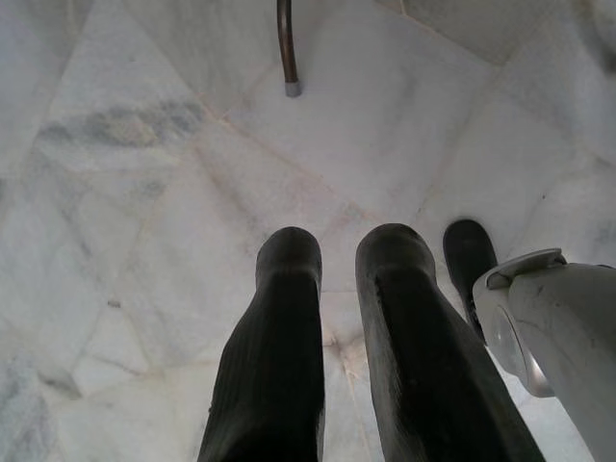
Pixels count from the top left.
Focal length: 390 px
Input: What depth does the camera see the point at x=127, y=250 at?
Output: ~0.663 meters
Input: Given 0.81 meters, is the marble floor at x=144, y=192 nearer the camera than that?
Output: Yes
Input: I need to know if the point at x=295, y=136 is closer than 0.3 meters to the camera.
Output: No
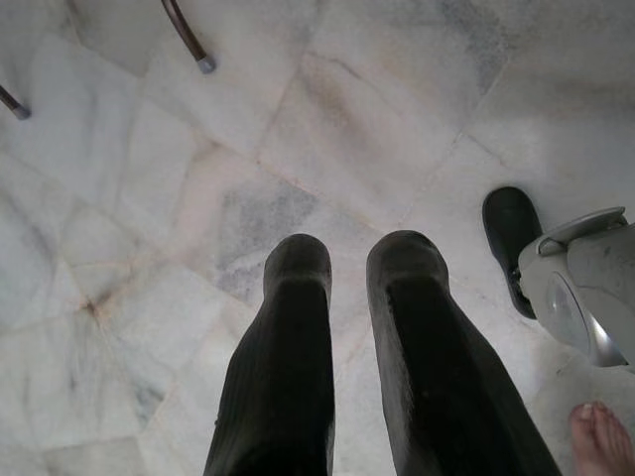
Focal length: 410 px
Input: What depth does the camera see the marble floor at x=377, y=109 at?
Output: ~0.568 meters
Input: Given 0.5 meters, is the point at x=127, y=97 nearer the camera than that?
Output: No
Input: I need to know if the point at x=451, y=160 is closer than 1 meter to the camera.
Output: Yes
